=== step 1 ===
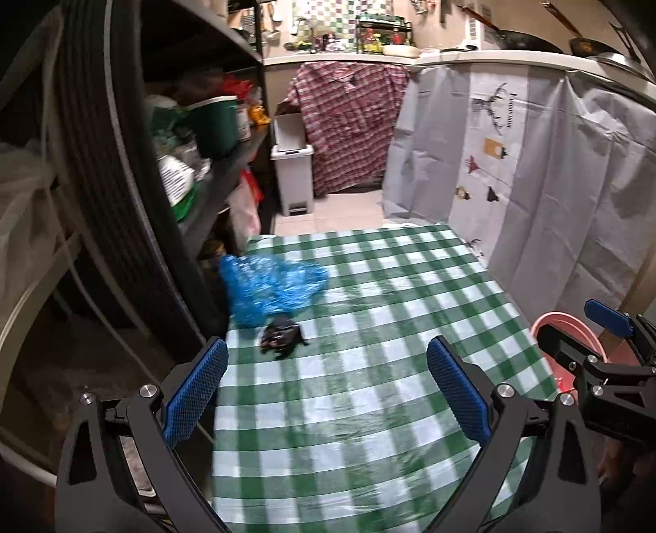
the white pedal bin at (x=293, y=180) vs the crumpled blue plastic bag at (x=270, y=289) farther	the white pedal bin
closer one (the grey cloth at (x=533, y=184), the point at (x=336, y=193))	the grey cloth at (x=533, y=184)
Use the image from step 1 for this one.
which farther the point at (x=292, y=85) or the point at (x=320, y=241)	the point at (x=292, y=85)
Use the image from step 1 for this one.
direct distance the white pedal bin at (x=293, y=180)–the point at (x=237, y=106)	52 cm
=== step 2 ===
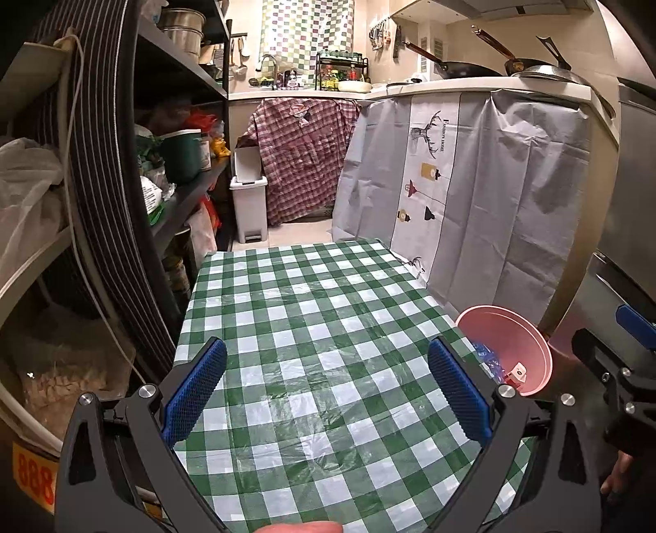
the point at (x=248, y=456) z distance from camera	21 cm
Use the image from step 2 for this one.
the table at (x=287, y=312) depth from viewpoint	42 cm
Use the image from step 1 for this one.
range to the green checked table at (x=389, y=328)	34 cm
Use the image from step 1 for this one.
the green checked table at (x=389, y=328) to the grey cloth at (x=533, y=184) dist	60 cm
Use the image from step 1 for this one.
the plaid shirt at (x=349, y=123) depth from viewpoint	115 cm
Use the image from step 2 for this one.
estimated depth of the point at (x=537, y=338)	39 cm
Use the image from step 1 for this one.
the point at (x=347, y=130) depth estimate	117 cm
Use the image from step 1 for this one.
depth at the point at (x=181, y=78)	56 cm
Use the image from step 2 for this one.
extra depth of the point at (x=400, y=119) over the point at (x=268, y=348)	59 cm
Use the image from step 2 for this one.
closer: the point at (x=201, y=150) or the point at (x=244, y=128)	the point at (x=201, y=150)
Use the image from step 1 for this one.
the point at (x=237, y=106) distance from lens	62 cm
